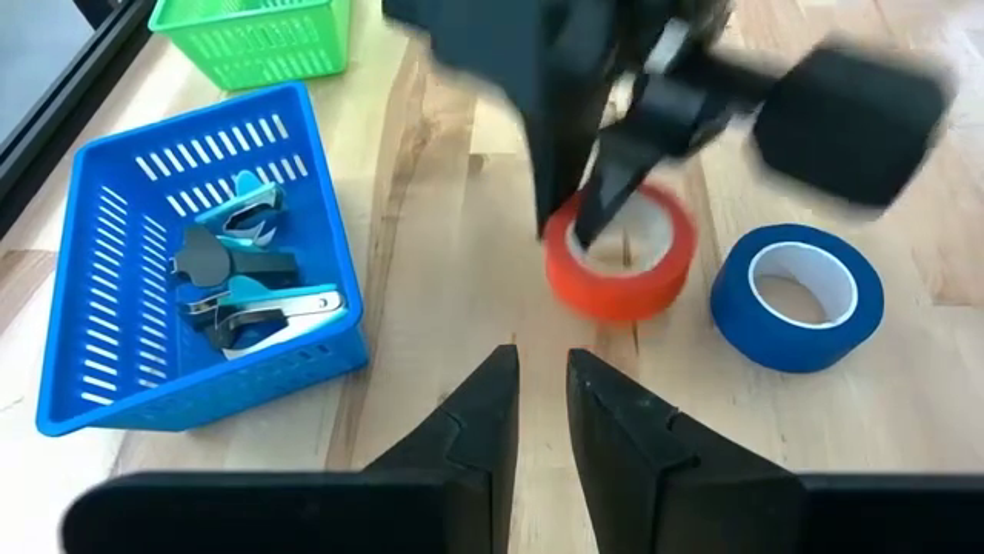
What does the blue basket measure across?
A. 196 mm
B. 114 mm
B. 114 mm

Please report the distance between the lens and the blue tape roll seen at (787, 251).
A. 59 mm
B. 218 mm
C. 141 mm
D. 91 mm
B. 218 mm

